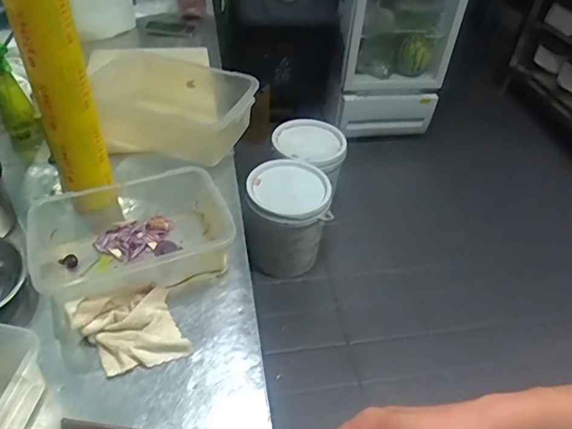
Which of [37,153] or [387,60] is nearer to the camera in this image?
[37,153]

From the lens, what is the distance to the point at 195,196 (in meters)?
0.889

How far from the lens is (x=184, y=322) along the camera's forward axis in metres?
0.740

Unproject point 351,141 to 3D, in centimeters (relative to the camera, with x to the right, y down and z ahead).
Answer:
(31.7, -35.2, 223.6)

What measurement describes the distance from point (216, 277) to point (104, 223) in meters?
0.290

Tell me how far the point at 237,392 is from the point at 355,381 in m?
0.924

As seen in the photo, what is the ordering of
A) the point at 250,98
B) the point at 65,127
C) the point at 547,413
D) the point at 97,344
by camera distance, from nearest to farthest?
the point at 547,413, the point at 97,344, the point at 65,127, the point at 250,98

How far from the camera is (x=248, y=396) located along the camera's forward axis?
665mm

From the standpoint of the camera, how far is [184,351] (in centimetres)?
69.8

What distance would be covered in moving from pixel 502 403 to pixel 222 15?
217.1 centimetres

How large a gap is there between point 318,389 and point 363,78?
53.91 inches

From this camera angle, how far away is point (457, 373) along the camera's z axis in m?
1.593

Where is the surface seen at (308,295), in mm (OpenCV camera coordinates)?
(86, 308, 1755)

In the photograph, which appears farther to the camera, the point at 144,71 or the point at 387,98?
the point at 387,98

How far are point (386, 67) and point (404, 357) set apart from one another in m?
1.263

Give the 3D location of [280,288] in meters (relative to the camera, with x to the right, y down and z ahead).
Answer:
(-0.022, 0.281, 1.754)

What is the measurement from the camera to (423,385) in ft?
5.025

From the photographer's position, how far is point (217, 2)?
2168 mm

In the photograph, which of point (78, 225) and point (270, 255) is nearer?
point (78, 225)

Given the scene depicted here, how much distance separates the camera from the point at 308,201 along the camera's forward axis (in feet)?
5.166

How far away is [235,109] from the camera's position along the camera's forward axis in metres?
1.052

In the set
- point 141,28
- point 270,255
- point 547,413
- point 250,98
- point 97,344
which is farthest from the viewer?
point 270,255

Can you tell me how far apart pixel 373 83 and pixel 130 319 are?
1736 millimetres
